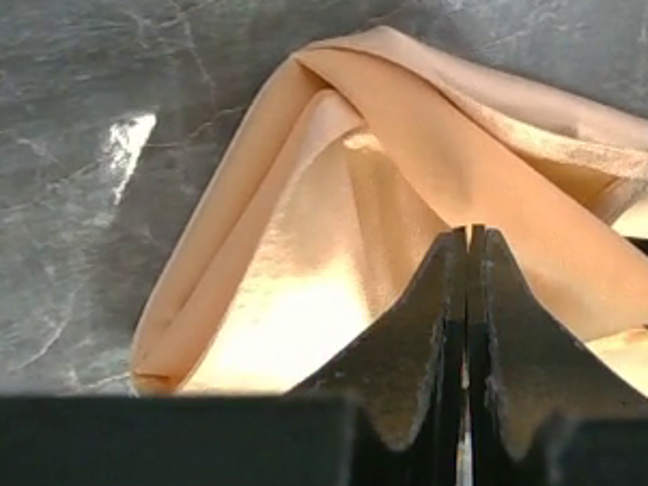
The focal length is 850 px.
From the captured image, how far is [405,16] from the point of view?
7.18 inches

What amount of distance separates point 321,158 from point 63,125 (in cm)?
4.7

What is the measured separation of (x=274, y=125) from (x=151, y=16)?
0.031 m

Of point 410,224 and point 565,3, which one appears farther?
point 565,3

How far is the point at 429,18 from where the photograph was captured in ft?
0.609

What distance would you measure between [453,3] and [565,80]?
47 millimetres

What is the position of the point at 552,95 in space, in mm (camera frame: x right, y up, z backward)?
(57, 36, -203)

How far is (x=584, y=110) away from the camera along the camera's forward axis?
0.209 metres

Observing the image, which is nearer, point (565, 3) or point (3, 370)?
point (3, 370)

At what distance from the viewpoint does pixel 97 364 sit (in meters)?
0.189

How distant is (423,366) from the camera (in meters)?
0.089

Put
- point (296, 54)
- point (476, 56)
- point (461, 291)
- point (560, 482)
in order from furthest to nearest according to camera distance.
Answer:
point (476, 56) > point (296, 54) > point (461, 291) > point (560, 482)

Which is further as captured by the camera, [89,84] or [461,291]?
[89,84]

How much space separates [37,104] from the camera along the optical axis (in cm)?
15.6

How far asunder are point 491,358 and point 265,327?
0.322ft

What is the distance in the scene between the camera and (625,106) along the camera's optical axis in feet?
0.762

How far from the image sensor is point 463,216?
0.159 metres

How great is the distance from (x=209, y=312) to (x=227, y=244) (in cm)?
1.4

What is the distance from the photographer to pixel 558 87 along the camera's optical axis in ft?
0.704

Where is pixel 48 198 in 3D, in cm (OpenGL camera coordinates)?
(-5.0, 0.9, -16.7)

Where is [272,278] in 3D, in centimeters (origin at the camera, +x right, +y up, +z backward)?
(-1.0, -0.7, -17.7)

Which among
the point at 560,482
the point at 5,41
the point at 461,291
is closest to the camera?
the point at 560,482
